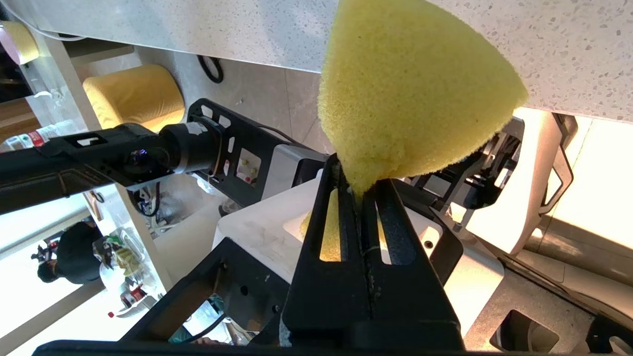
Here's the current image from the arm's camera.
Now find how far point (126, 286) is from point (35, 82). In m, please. 0.938
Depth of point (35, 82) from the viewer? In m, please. 1.129
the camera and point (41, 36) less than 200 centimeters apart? yes
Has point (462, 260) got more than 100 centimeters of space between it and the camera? no
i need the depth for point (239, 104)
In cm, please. 188.2
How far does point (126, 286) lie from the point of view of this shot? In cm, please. 155.7
